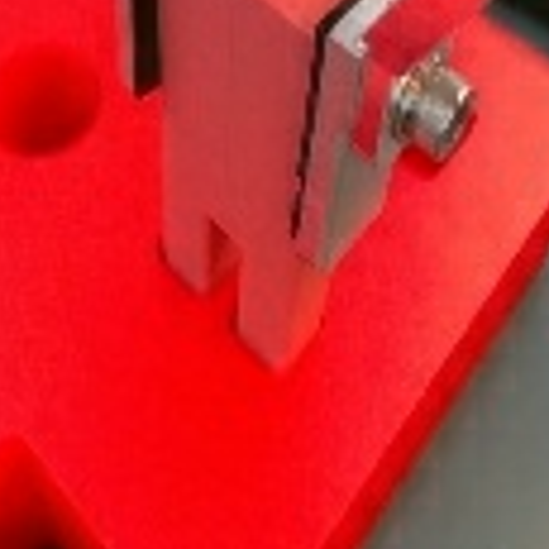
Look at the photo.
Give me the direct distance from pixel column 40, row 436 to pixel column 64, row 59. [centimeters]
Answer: 10 centimeters.
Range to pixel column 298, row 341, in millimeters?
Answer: 167 millimeters.
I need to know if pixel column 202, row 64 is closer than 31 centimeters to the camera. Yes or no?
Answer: Yes.
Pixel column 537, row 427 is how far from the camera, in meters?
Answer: 0.23 meters.
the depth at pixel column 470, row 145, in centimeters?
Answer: 21 centimeters.
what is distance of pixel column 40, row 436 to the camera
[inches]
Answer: 6 inches.
